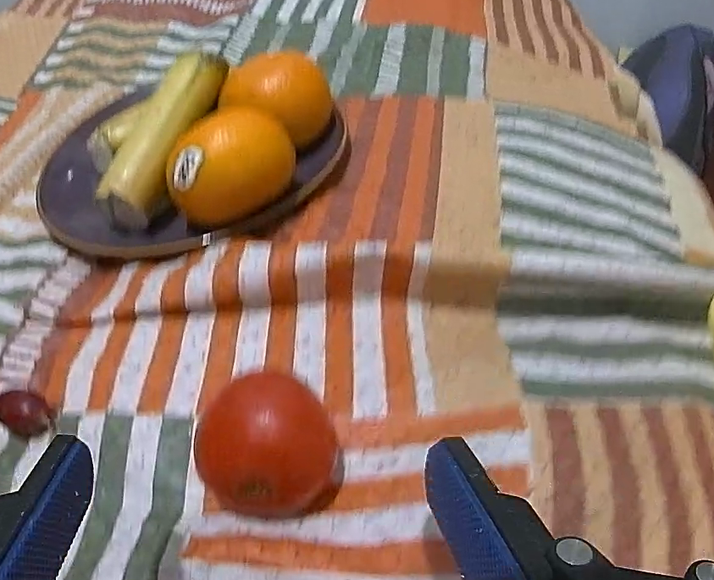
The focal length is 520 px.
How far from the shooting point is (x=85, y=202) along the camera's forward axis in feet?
0.898

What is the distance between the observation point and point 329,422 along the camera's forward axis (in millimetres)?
159

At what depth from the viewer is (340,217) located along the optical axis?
25.8 cm

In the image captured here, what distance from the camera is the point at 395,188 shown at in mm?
274

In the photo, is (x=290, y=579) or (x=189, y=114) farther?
(x=189, y=114)

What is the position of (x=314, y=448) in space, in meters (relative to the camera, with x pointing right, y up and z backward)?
(-0.012, -0.047, -0.149)

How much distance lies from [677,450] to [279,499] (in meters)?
0.157

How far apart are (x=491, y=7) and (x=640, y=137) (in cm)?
21.4

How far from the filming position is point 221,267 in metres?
0.215

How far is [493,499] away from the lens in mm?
92

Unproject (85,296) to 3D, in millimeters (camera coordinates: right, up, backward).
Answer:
(-131, -2, -229)

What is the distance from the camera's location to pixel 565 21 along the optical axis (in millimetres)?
479

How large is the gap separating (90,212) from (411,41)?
0.960 ft

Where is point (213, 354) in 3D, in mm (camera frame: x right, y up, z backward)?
(-58, -26, -205)

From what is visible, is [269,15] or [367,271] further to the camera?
[269,15]

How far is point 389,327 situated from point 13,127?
372 millimetres

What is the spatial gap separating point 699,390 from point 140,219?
11.21 inches

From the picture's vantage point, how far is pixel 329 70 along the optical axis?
38.5 cm

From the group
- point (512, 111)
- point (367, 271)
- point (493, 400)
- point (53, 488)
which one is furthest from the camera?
point (512, 111)

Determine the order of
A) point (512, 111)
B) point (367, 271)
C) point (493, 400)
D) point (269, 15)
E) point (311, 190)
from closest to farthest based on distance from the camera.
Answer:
1. point (493, 400)
2. point (367, 271)
3. point (311, 190)
4. point (512, 111)
5. point (269, 15)

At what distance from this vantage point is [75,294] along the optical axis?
23.0cm

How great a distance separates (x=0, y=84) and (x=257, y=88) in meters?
0.315

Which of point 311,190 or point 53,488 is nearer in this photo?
point 53,488
